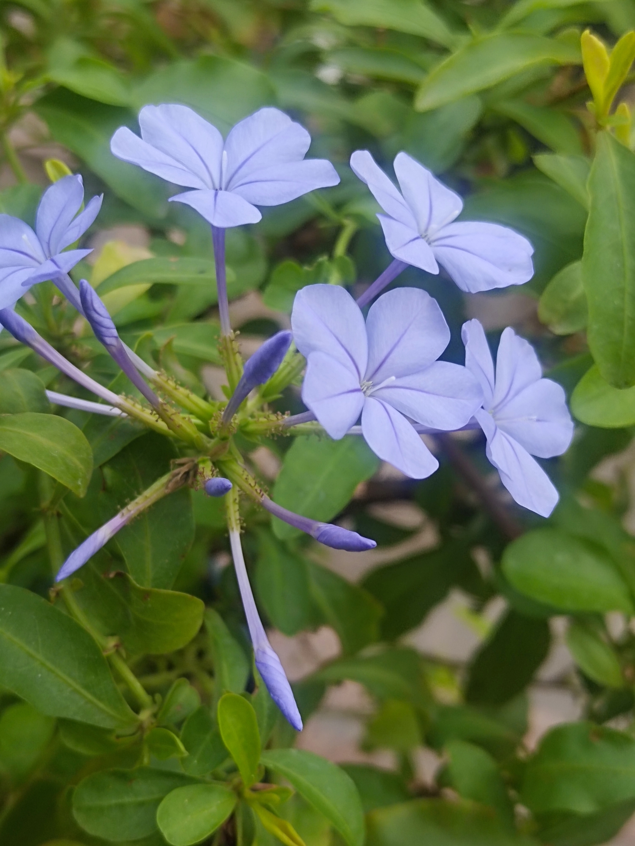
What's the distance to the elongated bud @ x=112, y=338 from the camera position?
About 14.3 cm
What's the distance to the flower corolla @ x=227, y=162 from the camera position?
About 15.5 cm
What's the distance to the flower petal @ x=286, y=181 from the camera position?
About 14.7 cm
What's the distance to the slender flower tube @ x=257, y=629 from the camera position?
About 14.8 cm
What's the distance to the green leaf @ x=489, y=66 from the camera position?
About 18.6 cm
